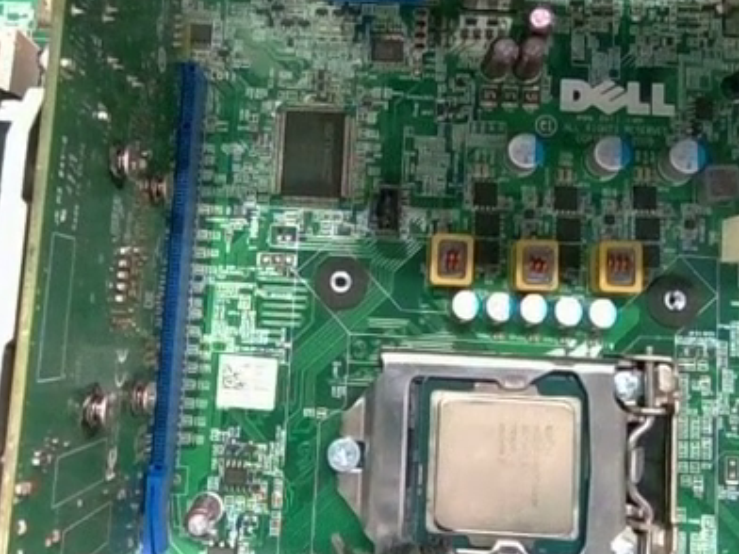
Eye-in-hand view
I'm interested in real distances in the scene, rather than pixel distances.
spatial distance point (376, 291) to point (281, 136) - 4 cm
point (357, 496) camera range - 16 cm
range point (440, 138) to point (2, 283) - 10 cm
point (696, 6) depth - 17 cm
